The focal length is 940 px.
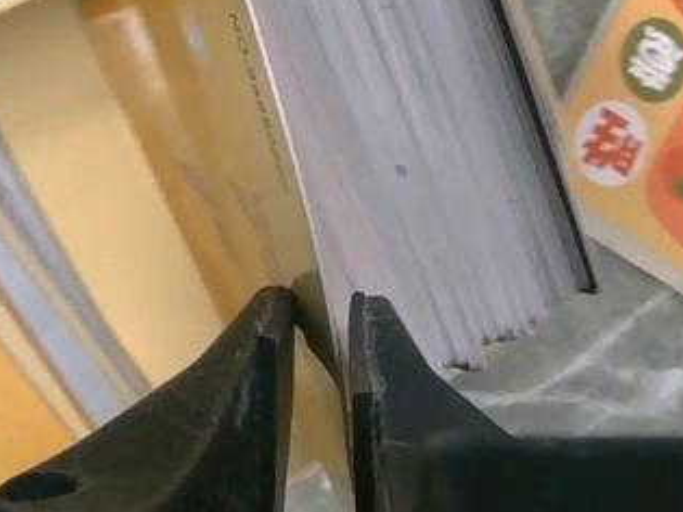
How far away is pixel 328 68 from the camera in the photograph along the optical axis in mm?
150

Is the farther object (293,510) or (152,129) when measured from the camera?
(293,510)

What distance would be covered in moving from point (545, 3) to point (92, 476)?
194mm

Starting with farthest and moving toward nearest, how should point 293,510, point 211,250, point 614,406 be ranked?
point 614,406 > point 293,510 > point 211,250

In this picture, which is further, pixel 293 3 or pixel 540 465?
pixel 293 3

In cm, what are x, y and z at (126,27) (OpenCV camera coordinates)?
(-4.0, -4.3, 17.4)

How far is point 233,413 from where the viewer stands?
9.4 centimetres

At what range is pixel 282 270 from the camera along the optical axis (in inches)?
6.55

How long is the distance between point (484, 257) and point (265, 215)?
0.040 metres

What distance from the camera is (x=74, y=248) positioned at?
0.634 feet

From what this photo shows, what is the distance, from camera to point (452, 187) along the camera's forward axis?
6.47 inches

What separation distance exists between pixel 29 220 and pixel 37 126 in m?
0.019

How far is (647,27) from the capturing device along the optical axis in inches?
9.51

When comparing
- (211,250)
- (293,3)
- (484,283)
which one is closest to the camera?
(293,3)

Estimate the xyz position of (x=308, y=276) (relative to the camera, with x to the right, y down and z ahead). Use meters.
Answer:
(-0.005, 0.003, 0.161)

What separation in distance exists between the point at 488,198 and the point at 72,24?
0.089 meters

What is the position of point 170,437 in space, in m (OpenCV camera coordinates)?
(-0.016, 0.016, 0.088)

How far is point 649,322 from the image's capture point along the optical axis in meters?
0.270

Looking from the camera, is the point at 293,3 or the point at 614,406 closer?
the point at 293,3

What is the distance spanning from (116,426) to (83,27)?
0.116 m

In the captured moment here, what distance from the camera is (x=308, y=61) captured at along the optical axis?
14.8 cm

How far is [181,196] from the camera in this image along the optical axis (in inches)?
7.52

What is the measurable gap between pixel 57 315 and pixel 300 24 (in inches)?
3.26
